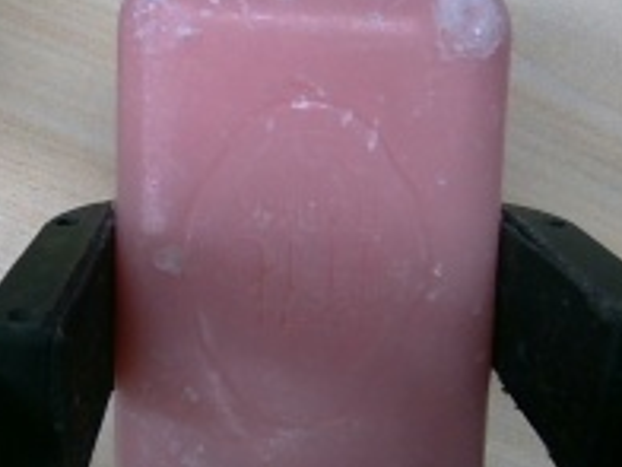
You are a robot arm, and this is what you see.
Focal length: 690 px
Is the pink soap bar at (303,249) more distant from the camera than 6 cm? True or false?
True
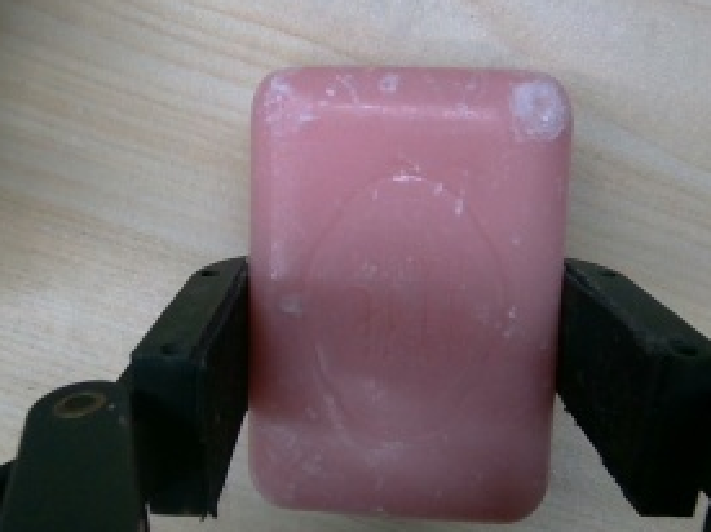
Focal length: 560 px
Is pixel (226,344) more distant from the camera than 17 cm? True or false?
False
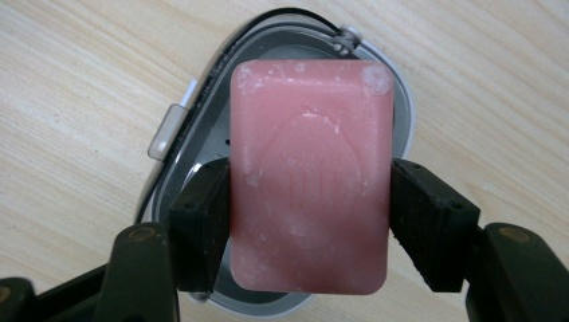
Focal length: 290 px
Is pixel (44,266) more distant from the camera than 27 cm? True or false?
False
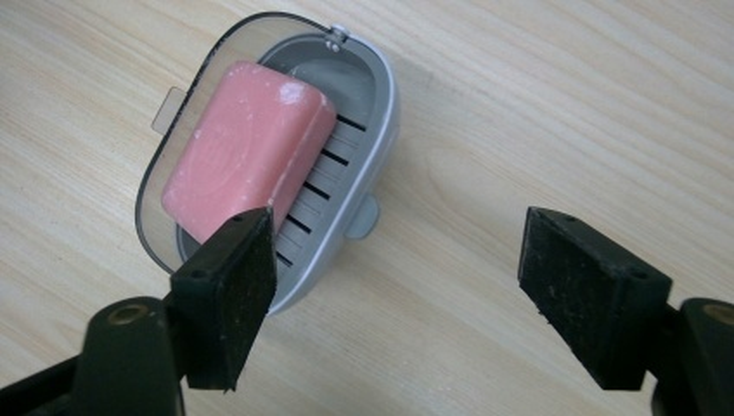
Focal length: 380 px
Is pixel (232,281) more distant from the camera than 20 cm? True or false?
False
